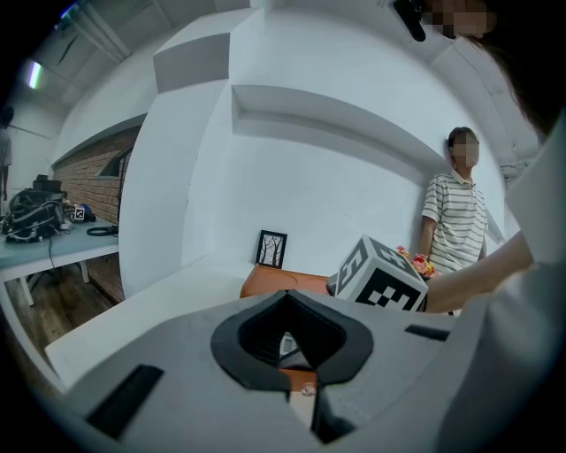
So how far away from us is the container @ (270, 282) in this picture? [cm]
It's roughly 28.2 centimeters from the lens.
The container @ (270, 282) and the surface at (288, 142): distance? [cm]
Close to 57.2 centimeters.
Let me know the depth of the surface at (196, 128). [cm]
30.7 centimeters, roughly.
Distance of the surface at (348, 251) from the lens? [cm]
That's 58.7 centimeters.
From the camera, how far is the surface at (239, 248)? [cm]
56.4 centimeters, roughly.
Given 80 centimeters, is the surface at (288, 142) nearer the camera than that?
Yes.
